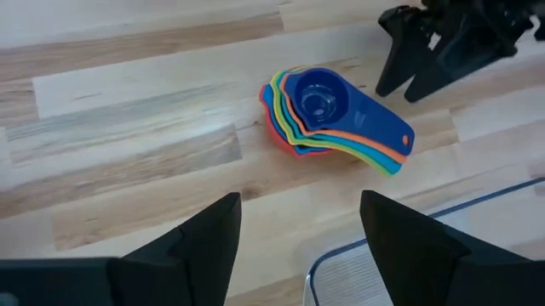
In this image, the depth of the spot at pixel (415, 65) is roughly 28 cm.
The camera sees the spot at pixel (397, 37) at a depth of 28 cm.
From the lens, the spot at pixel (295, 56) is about 32 cm away.
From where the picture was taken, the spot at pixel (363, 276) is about 29 cm away.
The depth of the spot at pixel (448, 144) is 33 cm.
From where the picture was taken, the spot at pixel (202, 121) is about 29 cm away.
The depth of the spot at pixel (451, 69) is 22 cm.
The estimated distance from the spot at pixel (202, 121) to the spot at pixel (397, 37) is 22 cm.
